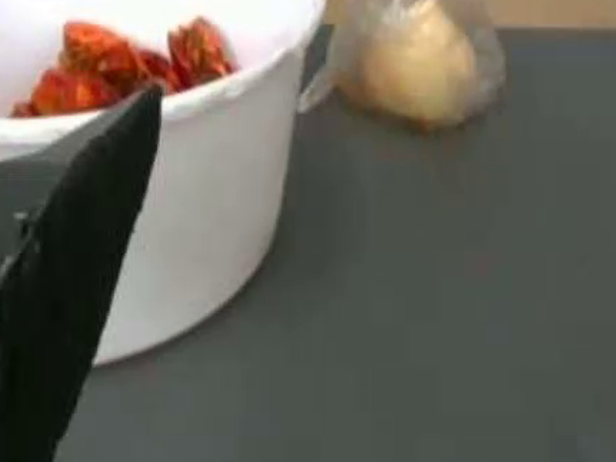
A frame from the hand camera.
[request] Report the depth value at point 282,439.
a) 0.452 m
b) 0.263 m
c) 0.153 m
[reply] b) 0.263 m
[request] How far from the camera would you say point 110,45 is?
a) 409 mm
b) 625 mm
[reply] a) 409 mm
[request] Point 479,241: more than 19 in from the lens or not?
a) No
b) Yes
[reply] a) No
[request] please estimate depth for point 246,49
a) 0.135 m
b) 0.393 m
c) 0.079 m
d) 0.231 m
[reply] b) 0.393 m
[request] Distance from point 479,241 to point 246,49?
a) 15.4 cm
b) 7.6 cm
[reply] a) 15.4 cm
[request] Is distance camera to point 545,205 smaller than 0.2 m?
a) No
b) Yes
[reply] a) No
